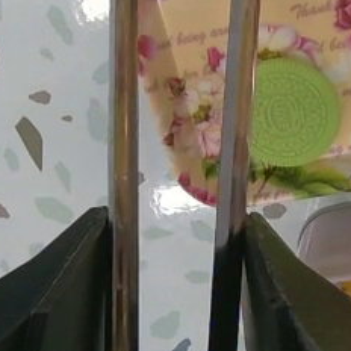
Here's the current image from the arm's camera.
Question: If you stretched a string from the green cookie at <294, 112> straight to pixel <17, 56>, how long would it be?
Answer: 12.8 cm

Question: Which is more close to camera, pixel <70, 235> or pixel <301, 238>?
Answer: pixel <70, 235>

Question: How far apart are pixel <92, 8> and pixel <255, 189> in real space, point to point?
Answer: 10.2 cm

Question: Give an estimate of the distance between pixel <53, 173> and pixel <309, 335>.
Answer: 22.5 cm

